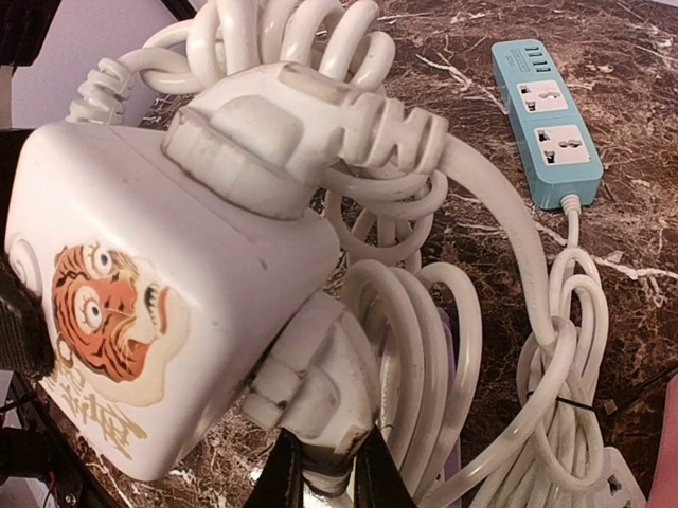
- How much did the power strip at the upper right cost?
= Can't tell from the photo
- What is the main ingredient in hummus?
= Chickpeas
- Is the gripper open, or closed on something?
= Closed on a white plug
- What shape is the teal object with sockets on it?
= It is a long, narrow rectangular block with rounded corners.
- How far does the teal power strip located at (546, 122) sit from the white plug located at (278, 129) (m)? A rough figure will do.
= 0.23
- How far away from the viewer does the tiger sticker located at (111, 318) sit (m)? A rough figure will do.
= 0.05
